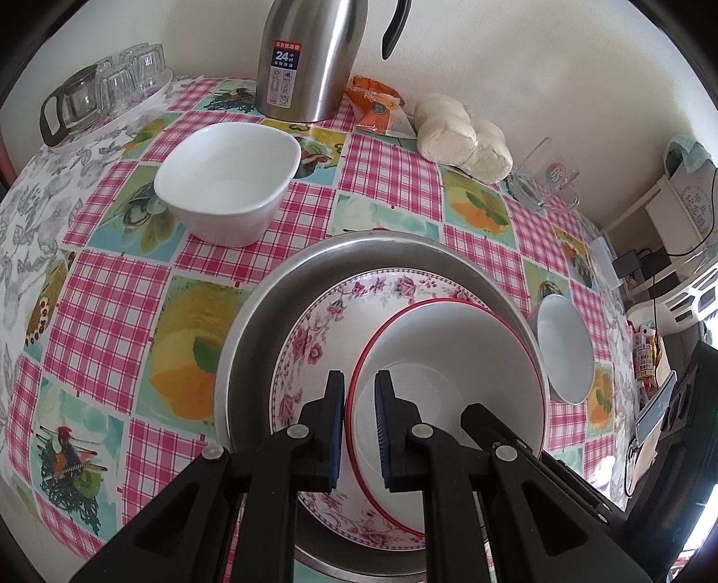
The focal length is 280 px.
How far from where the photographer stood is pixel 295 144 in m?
0.192

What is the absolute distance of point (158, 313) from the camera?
0.569 feet

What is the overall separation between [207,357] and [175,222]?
0.133m

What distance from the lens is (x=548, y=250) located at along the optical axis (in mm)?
341

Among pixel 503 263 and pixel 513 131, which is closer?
pixel 503 263

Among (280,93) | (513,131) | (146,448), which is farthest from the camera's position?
(513,131)

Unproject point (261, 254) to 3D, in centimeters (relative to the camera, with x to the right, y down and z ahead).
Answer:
(-8.1, -4.5, 21.8)

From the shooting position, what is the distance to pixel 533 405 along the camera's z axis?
12.7cm

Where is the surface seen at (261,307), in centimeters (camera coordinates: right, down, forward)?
(-5.2, -0.1, 14.3)

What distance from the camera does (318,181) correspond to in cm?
26.4

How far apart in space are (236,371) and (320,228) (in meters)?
0.158

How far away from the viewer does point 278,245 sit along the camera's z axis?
0.738ft

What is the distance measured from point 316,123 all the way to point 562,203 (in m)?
0.517

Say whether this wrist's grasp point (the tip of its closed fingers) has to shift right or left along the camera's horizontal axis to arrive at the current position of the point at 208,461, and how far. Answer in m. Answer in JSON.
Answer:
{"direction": "left", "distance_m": 0.042}

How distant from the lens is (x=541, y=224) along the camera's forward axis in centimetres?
37.3

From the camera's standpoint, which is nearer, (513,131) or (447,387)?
(447,387)

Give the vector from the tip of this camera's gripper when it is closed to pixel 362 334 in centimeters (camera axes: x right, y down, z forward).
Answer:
(0.4, -1.8, 5.2)

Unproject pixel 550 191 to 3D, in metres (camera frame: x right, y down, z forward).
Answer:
(0.314, -0.191, 0.339)

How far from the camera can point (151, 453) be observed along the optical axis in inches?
5.30

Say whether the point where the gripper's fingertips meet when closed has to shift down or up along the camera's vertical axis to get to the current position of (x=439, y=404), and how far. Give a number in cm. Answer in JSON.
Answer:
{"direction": "down", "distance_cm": 2.8}

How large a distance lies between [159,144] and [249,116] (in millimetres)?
127

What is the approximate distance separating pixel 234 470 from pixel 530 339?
220 mm

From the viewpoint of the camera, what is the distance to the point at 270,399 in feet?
0.408

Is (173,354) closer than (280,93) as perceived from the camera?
Yes

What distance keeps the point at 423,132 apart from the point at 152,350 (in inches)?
14.87

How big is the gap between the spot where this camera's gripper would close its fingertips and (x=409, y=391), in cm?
5.1

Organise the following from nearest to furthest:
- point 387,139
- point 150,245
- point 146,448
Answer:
point 146,448 → point 150,245 → point 387,139
